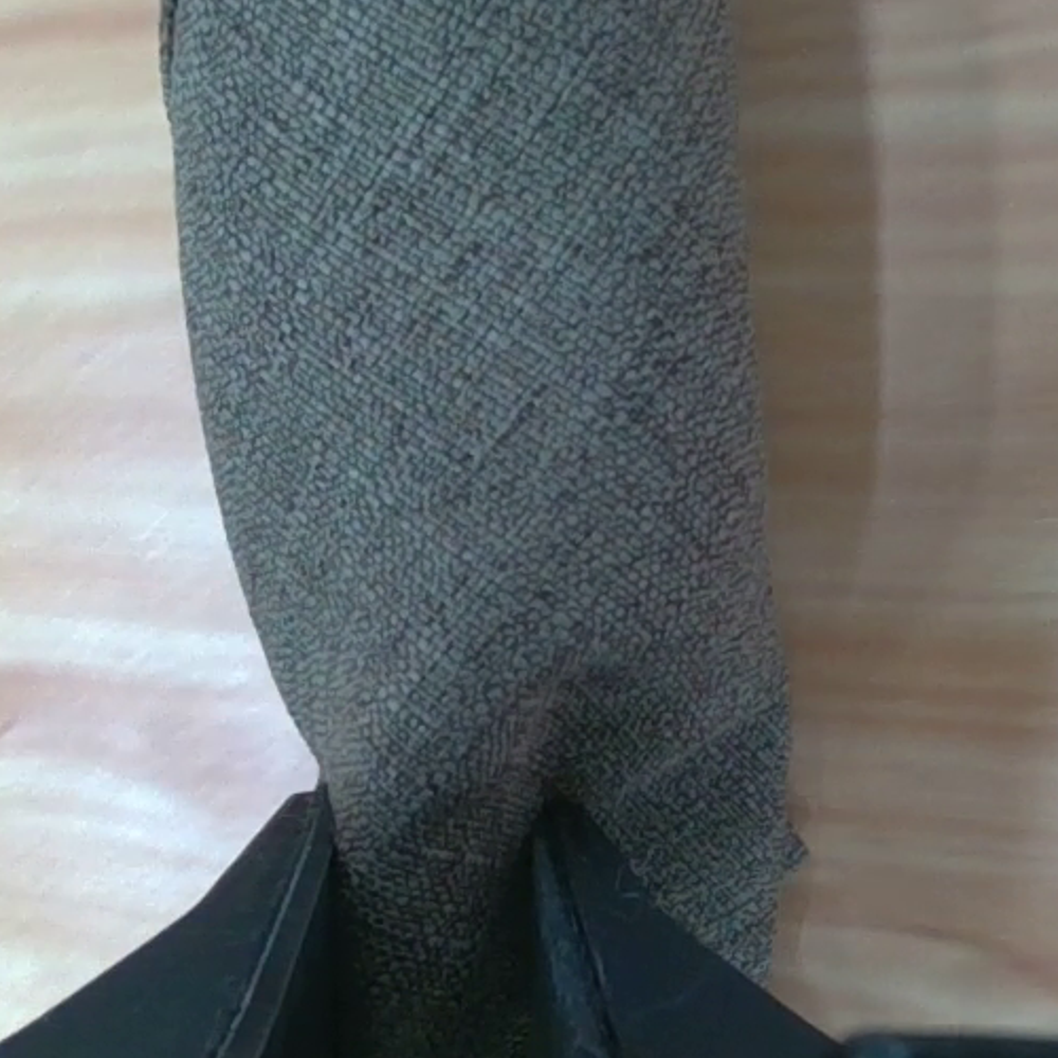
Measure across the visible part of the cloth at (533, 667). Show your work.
True size: about 4.9 cm
Edges: (279, 689), (779, 646)
Size in pixels = sqrt((779 - 279)^2 + (689 - 646)^2) = 502 px
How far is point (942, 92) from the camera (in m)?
0.128
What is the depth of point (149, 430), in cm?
17.3
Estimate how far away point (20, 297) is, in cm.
17.6
